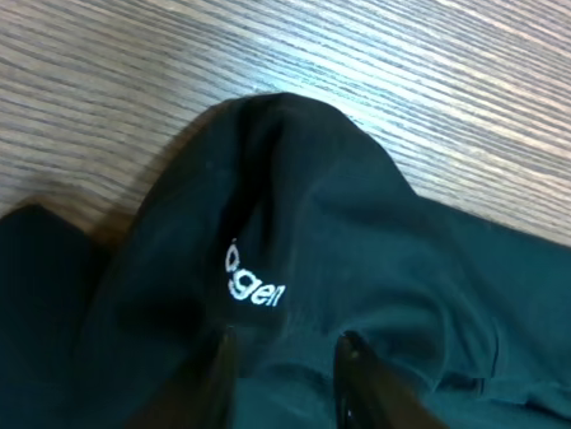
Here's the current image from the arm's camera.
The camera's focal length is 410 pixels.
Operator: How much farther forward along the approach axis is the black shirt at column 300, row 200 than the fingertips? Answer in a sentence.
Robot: Moving straight along its axis, the tool tip reaches the level of the black shirt at column 300, row 200 after 7.1 centimetres.
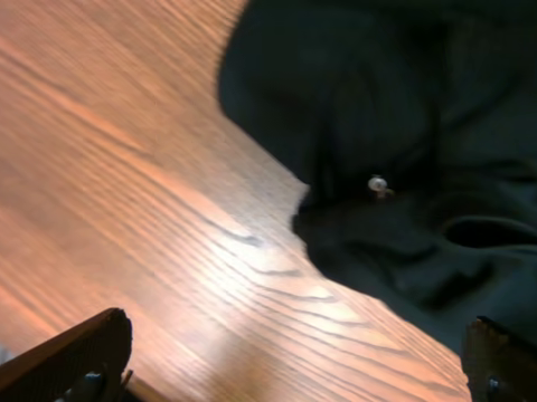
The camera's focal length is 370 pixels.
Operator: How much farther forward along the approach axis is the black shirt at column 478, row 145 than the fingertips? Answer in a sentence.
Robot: Moving straight along its axis, the tool tip reaches the level of the black shirt at column 478, row 145 after 12.7 centimetres.
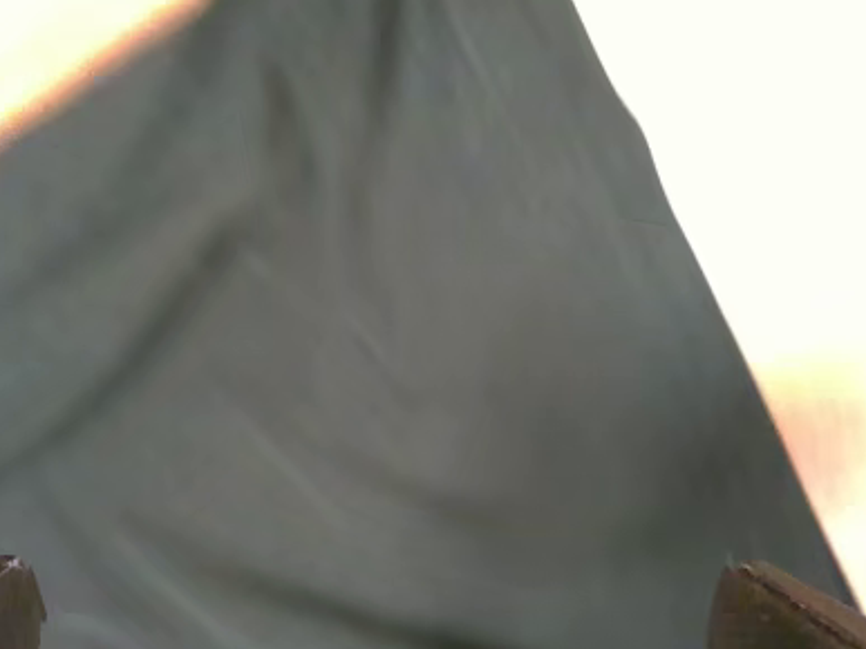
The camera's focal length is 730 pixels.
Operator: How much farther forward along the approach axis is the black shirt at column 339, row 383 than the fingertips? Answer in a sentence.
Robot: Moving straight along its axis, the tool tip reaches the level of the black shirt at column 339, row 383 after 17.5 centimetres.
